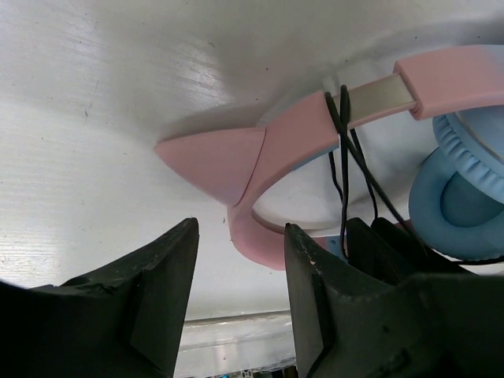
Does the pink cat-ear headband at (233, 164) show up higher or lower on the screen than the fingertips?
The pink cat-ear headband at (233, 164) is higher in the image.
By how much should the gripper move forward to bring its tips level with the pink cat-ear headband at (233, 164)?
About 23 millimetres, forward only.
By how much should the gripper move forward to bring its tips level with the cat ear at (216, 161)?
About 24 millimetres, forward only.
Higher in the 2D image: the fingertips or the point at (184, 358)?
The fingertips are higher in the 2D image.
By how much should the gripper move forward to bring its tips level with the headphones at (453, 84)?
About 19 millimetres, forward only.
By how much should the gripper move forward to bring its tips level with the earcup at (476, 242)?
About 8 millimetres, forward only.
